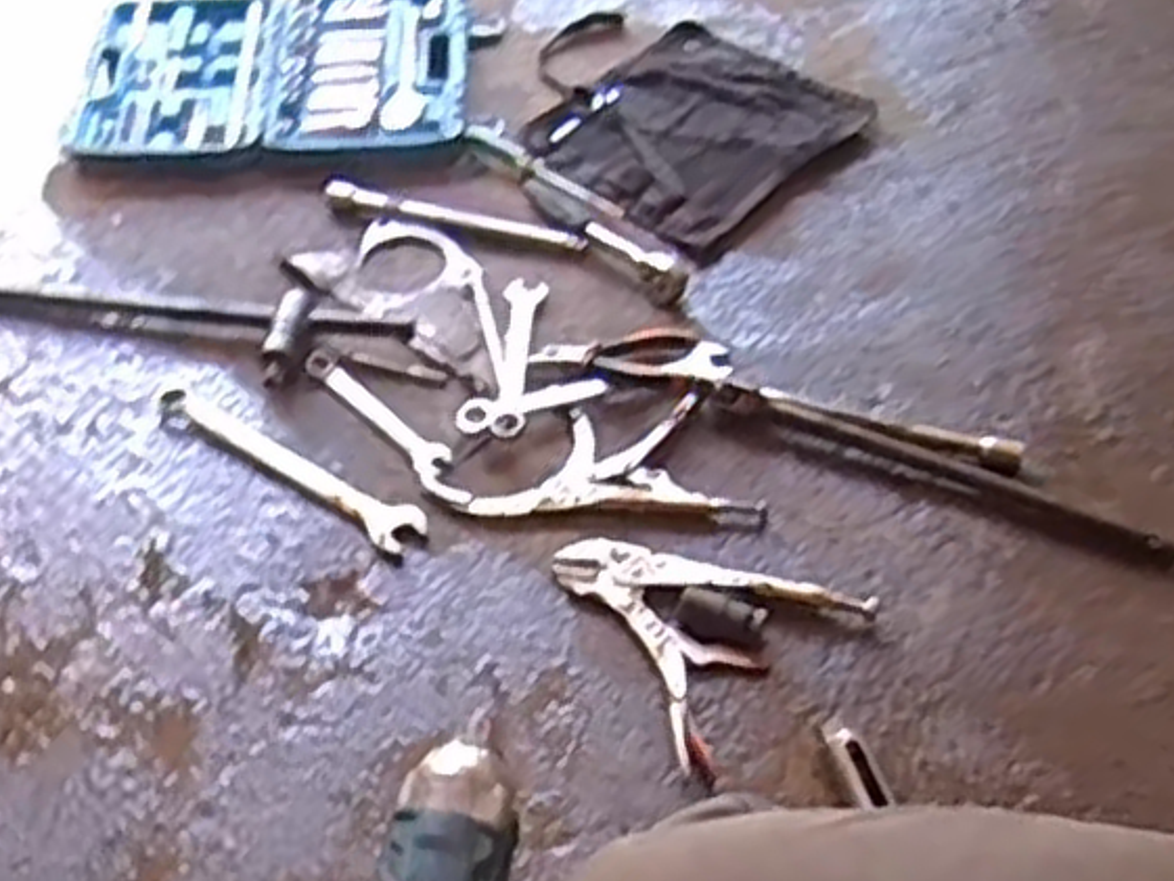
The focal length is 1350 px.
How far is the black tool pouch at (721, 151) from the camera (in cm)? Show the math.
Edges: (542, 51), (809, 172)
Physical size across the view ≈ 28.7 cm
Apparent size = √((809 - 542)² + (172 - 51)²) = 293 px
Depth = focal length · physical size / apparent size = 1350 · 28.7 / 293 = 132.2 cm
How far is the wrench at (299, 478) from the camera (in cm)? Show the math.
Edges: (159, 408), (423, 543)
Physical size across the view ≈ 23.7 cm
Apparent size = √((423 - 159)² + (543 - 408)²) = 297 px
Depth = focal length · physical size / apparent size = 1350 · 23.7 / 297 = 107.7 cm
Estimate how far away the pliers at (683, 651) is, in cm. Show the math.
Edges: (552, 559), (876, 612)
Physical size across the view ≈ 23.7 cm
Apparent size = √((876 - 552)² + (612 - 559)²) = 328 px
Depth = focal length · physical size / apparent size = 1350 · 23.7 / 328 = 97.5 cm
